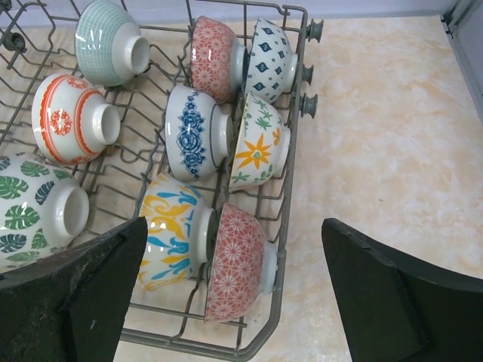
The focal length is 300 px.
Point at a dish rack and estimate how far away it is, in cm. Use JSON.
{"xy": [116, 179], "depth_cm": 40.4}
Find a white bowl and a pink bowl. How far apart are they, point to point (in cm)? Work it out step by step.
White bowl: at (198, 131), depth: about 30.4 cm
Pink bowl: at (242, 271), depth: about 25.1 cm
Difference across the image: about 13.6 cm
Depth difference = 30.4 - 25.1 = 5.3 cm
Distance = sqrt(difference across the image^2 + depth difference^2) = sqrt(13.6^2 + 5.3^2) = 14.6 cm
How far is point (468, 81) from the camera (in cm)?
45.7
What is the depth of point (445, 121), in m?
0.428
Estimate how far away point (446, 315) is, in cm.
6.3
